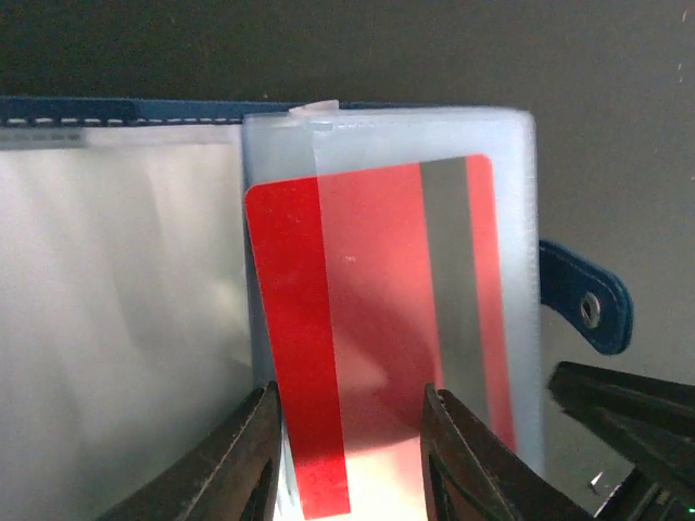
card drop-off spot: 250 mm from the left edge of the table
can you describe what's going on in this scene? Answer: an open card holder with clear plastic sleeves is lying on a dark surface, with a mostly red card partly inside one of the sleeves. black gripper fingers are reaching in from the bottom, close to the card.
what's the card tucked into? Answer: a clear plastic sleeve
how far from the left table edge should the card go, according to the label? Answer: 250 mm
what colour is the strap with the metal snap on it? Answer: dark blue
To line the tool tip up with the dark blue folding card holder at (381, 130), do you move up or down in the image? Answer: up
